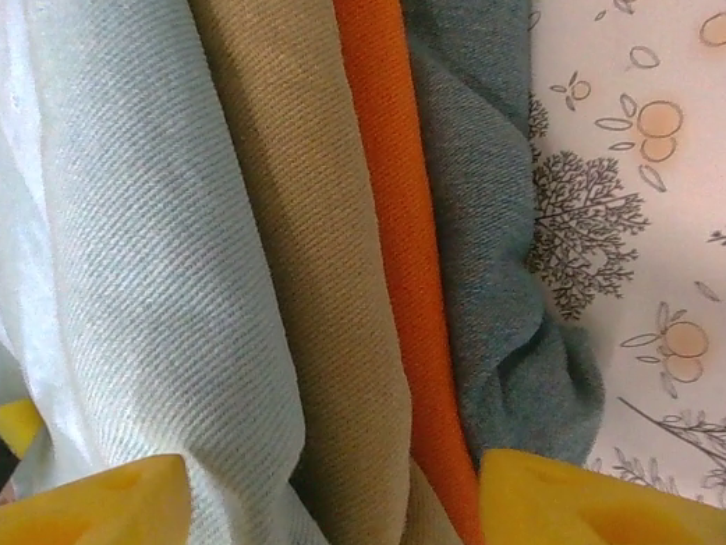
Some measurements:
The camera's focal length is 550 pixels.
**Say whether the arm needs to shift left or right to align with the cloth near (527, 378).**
right

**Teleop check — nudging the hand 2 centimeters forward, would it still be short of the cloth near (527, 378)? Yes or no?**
Yes

